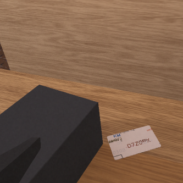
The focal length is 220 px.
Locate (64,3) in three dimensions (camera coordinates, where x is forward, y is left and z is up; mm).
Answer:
(773, 92, 304)

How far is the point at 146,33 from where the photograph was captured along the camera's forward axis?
27.80 inches

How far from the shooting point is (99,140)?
389 millimetres

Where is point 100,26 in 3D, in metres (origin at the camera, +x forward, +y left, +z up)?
(0.764, -0.031, 0.227)

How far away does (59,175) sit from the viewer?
1.000ft

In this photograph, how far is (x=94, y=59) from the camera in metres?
0.861

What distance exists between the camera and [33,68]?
1.038 meters

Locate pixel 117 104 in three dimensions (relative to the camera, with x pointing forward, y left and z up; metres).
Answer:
(0.490, -0.059, -0.028)

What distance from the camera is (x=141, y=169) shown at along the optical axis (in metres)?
0.355

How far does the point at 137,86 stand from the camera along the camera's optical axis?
0.850 m

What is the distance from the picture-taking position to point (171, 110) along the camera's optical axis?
17.87 inches

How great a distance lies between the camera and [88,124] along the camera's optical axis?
33.9cm
